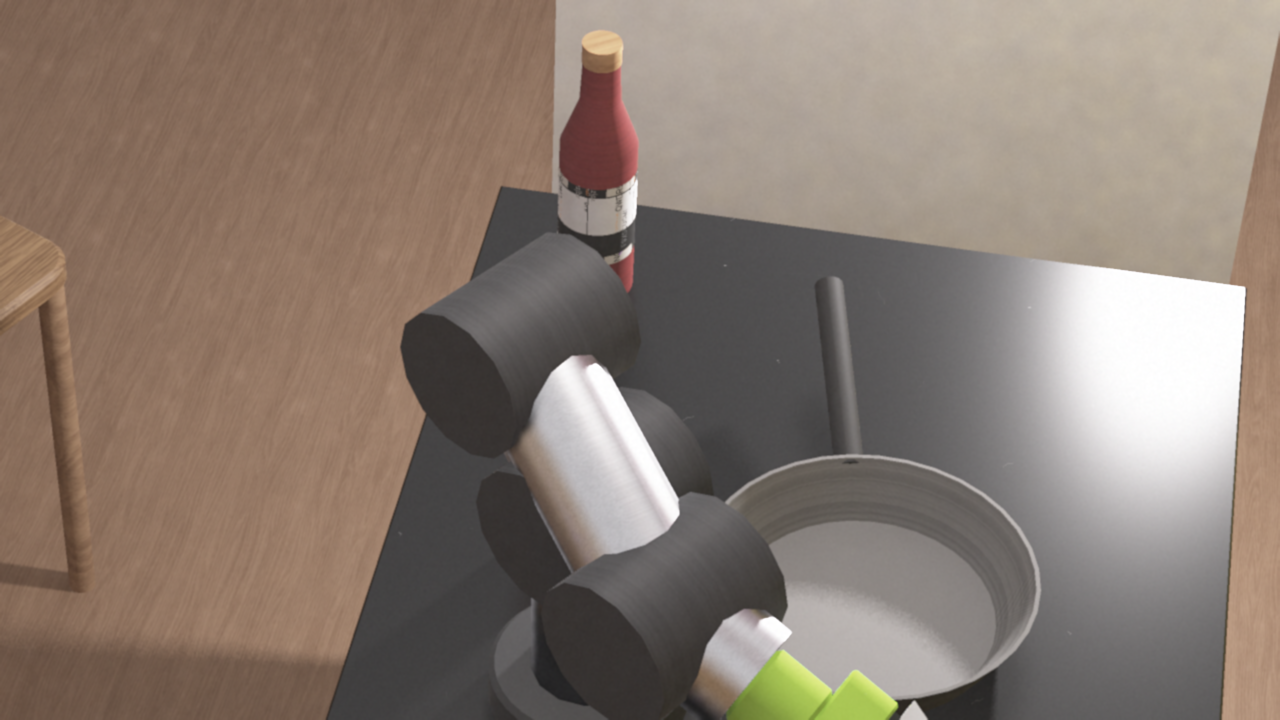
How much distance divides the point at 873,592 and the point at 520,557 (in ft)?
1.07

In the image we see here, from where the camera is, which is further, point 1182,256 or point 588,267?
point 1182,256

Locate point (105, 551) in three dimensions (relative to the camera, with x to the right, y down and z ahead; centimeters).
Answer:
(-58.8, 21.1, 367.1)

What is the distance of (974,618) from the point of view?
2.36 metres

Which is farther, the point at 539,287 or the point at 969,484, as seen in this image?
the point at 969,484

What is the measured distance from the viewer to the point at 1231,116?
2898mm

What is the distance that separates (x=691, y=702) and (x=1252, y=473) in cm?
189.4

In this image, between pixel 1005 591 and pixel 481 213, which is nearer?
pixel 1005 591

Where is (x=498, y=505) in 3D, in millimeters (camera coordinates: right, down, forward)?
(-91, 94, 2146)

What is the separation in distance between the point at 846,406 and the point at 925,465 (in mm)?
77

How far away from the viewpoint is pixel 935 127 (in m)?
2.96

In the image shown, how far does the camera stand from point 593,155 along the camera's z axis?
2507mm

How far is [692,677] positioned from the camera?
2.04m

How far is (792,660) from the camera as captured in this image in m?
2.07

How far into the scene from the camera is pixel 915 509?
2.42m

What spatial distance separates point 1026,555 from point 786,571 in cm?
17.2

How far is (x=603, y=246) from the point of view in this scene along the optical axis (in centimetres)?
256.3
